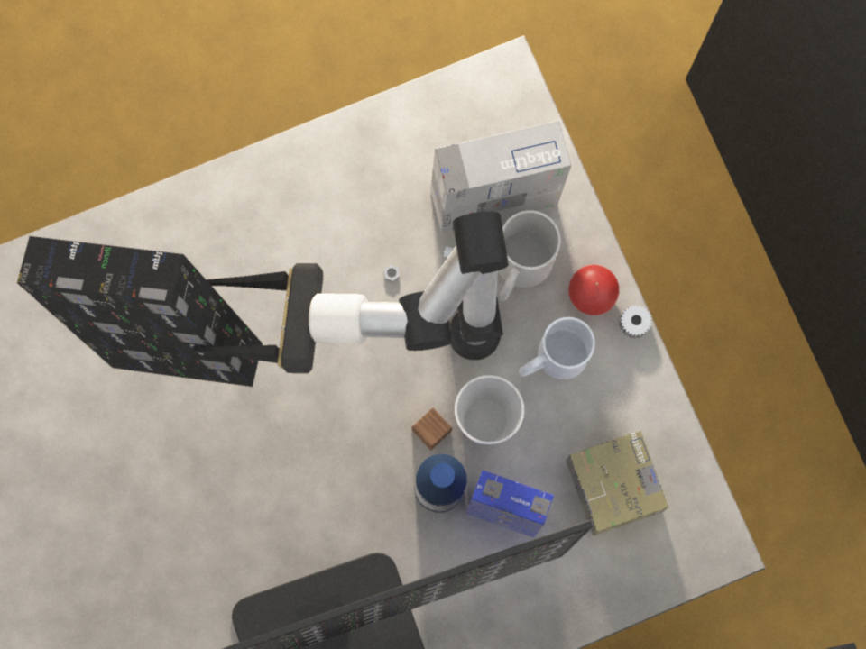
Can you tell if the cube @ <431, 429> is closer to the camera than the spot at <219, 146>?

yep

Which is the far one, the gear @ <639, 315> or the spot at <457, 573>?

the gear @ <639, 315>

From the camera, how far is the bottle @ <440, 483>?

approx. 264 centimeters

